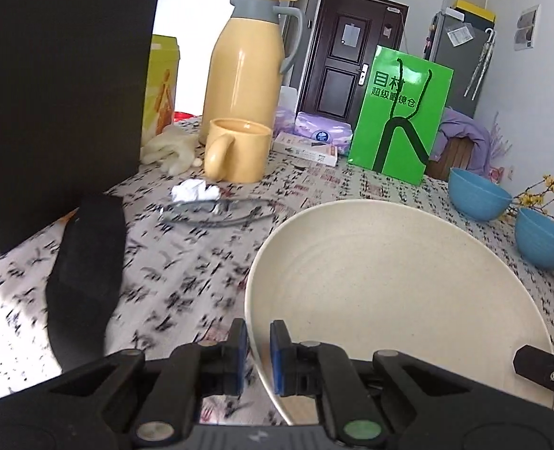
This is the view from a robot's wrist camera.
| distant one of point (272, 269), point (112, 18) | point (112, 18) |
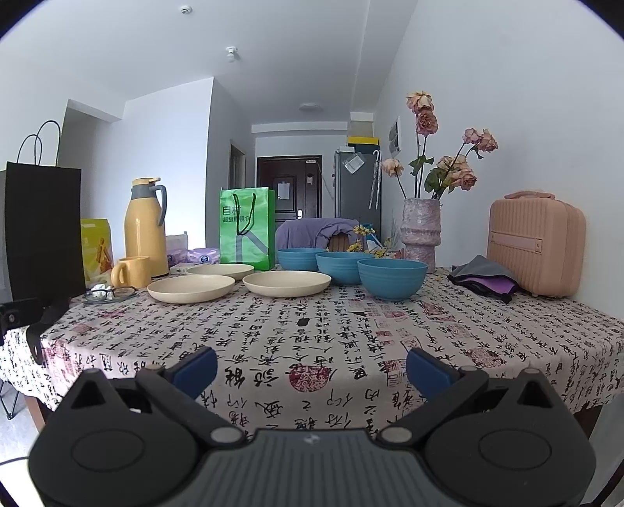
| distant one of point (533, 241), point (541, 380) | point (533, 241) |
